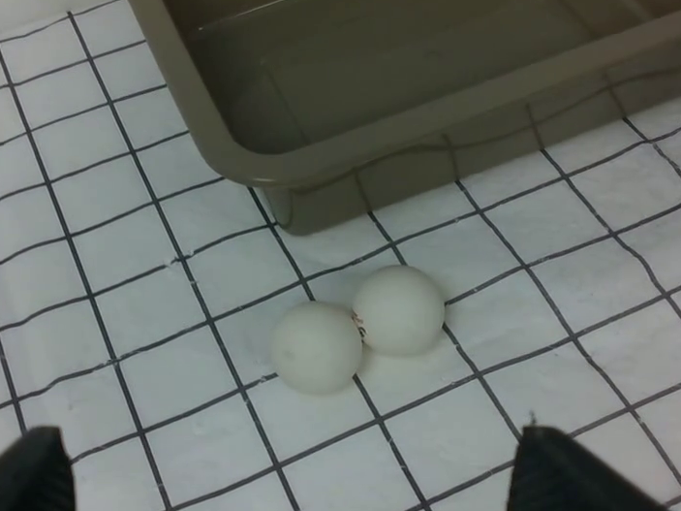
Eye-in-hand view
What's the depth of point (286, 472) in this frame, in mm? 363 millimetres, roughly.
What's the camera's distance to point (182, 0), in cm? Estimated at 50.2 centimetres.
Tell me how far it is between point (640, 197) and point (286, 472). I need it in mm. That's roughly 222 millimetres.
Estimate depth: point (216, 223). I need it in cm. Somewhere near 43.8 centimetres.
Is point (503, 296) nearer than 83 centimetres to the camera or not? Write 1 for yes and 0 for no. 1
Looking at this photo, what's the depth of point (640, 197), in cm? Somewhere near 44.3 centimetres.
